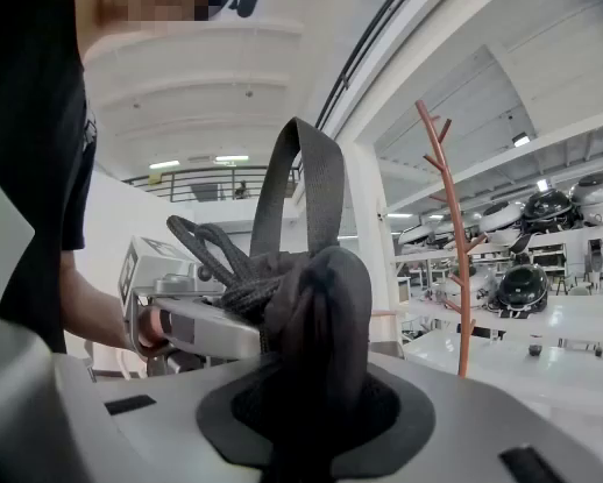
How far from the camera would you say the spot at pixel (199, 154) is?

521 centimetres

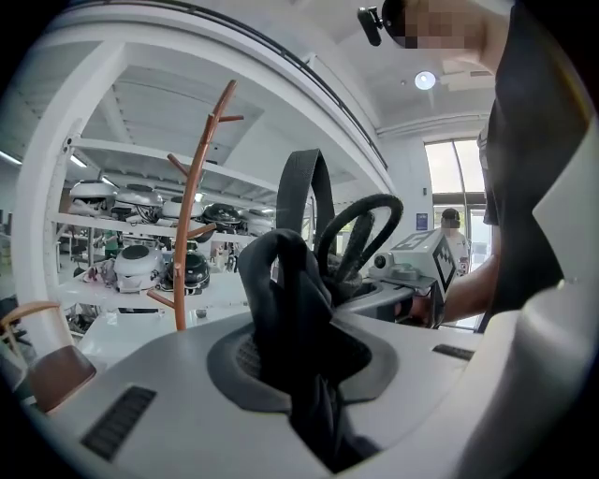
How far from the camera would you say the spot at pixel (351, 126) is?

167 centimetres

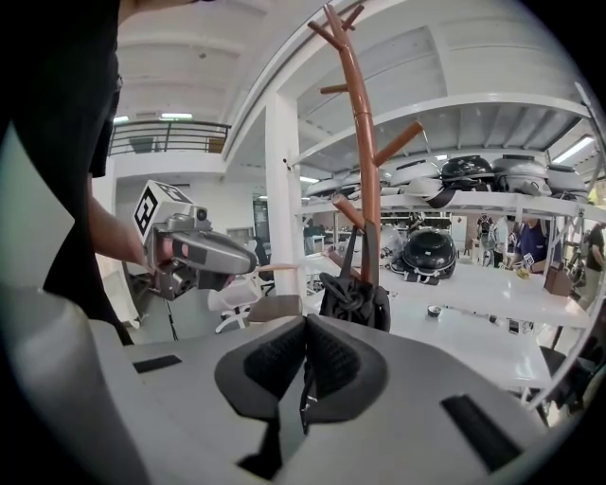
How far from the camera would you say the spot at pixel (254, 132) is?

173 centimetres

